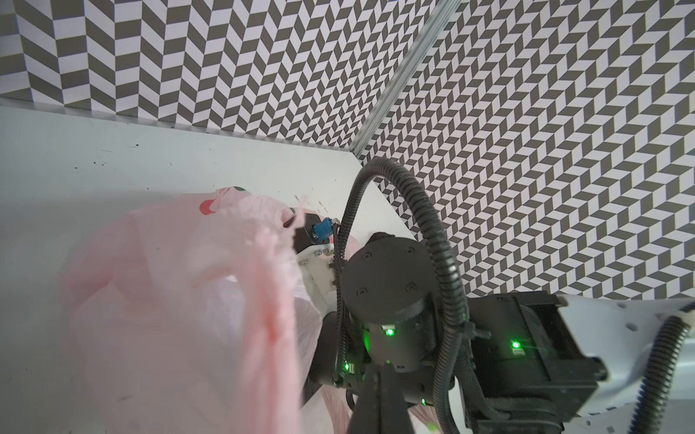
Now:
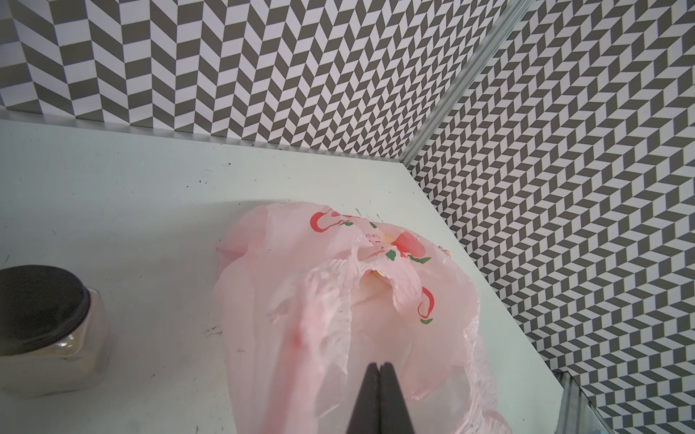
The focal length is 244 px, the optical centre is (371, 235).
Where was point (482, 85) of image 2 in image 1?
[424, 74]
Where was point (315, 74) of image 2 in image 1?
[239, 51]
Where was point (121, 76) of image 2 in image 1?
out of view
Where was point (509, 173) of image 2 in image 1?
[452, 160]
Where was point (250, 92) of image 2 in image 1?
[161, 66]
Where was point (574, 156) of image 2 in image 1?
[506, 143]
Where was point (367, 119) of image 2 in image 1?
[308, 105]
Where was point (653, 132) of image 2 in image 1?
[569, 120]
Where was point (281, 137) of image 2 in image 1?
[208, 120]
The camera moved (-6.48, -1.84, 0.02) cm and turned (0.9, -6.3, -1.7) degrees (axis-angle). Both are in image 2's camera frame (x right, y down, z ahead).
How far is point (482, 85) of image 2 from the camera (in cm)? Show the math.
Same point in image 1: (424, 74)
Lens distortion: small, but non-square pixels can throw off triangulation
Depth by eye ≈ 62.9 cm
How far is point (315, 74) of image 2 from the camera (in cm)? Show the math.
Same point in image 1: (239, 51)
Lens distortion: small, but non-square pixels can throw off triangulation
Depth by eye ≈ 42.7 cm
